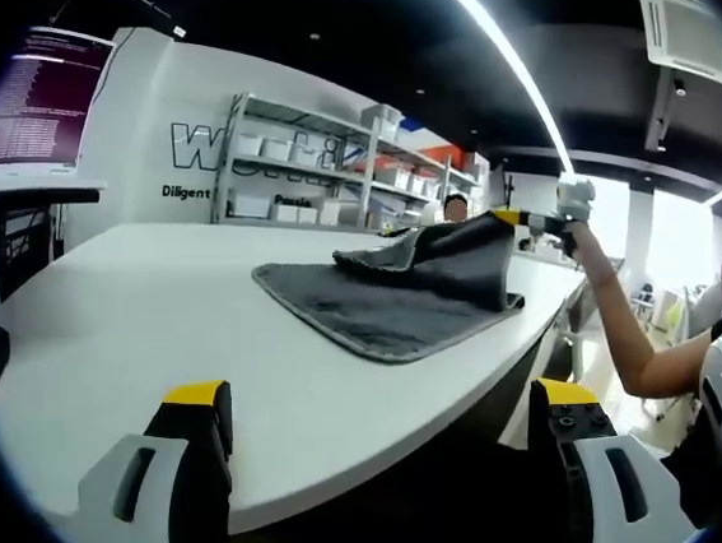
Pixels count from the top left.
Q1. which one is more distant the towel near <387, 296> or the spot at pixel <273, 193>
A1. spot at pixel <273, 193>

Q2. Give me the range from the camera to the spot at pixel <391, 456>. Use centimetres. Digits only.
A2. 12.0

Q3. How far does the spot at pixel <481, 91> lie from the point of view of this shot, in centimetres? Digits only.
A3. 275.6

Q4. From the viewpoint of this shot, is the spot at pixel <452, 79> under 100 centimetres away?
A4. Nope.

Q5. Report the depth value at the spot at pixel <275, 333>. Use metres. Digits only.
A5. 0.226

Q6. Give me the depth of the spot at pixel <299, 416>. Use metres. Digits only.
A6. 0.132

